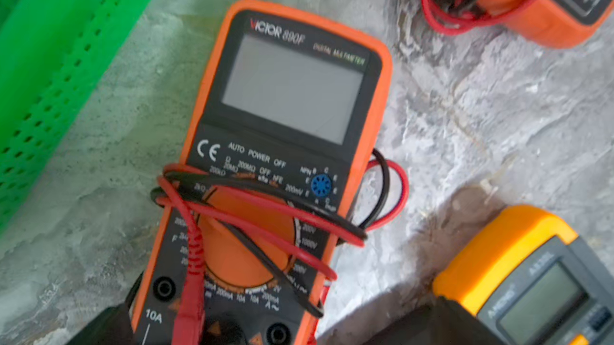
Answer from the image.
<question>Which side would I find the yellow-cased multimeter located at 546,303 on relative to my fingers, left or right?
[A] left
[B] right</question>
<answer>B</answer>
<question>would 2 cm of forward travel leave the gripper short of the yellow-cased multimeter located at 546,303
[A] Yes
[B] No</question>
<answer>A</answer>
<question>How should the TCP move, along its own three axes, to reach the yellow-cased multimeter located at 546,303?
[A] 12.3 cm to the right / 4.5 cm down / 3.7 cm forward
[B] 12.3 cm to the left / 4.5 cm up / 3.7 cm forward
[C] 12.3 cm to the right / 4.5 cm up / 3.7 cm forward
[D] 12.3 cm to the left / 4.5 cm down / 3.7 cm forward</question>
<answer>A</answer>
